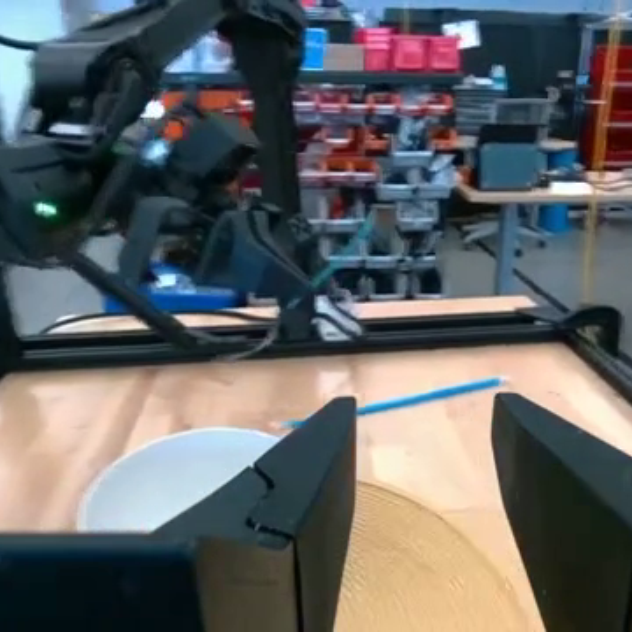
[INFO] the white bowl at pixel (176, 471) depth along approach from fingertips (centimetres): 27.3
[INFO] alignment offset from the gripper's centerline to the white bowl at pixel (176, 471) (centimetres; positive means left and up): 16.1, -21.1
